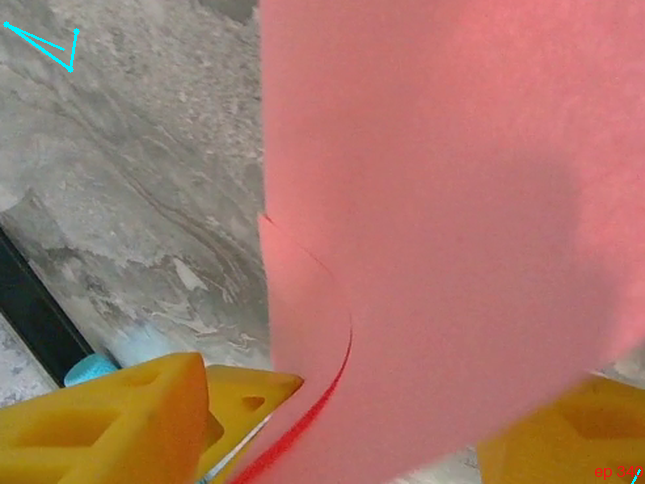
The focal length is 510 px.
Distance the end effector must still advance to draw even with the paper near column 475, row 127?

Roughly 14 millimetres ahead of the tips.

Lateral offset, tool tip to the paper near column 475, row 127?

Roughly 24 millimetres to the right for the paper near column 475, row 127.

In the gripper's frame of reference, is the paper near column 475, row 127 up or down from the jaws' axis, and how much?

Nudge it 42 millimetres up.

